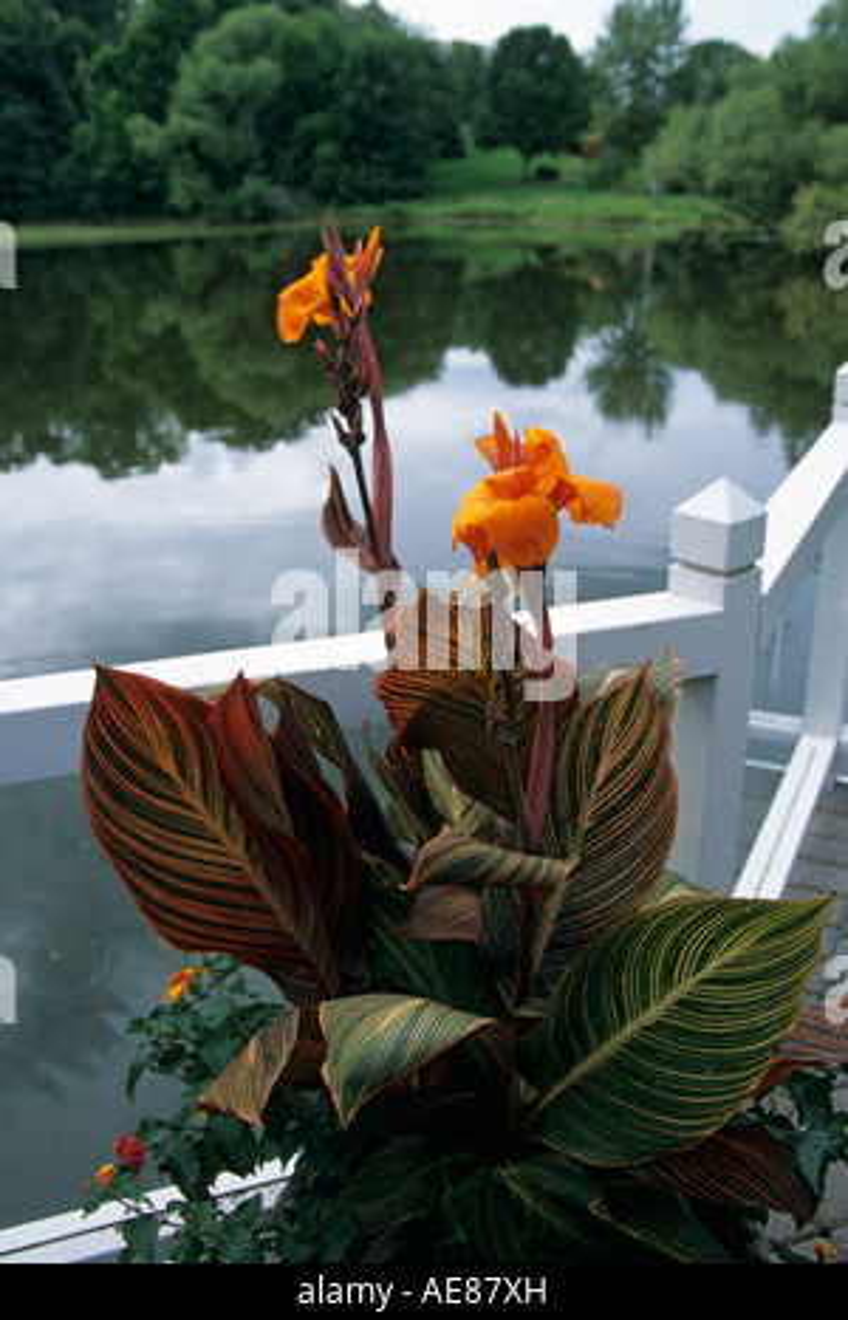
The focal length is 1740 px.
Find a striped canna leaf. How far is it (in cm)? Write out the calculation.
Position in the image: (204, 829)
Edge pixels: (100, 668), (318, 999)
Size in pixels = sqrt((318 - 100)^2 + (999 - 668)^2) = 396 px
True size ≈ 40.5 cm
Distance from the camera = focal length * true size / size in pixels = 1740 * 40.5 / 396 = 178.0 cm
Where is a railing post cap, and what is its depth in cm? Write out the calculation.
Position in the image: (719, 529)
Edge pixels: (674, 541), (764, 518)
Size in pixels = sqrt((764 - 674)^2 + (541 - 518)^2) = 93 px
True size ≈ 12.2 cm
Distance from the camera = focal length * true size / size in pixels = 1740 * 12.2 / 93 = 228.3 cm
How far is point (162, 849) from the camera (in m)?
1.784
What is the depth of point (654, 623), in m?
2.231
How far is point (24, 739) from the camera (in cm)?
194.0
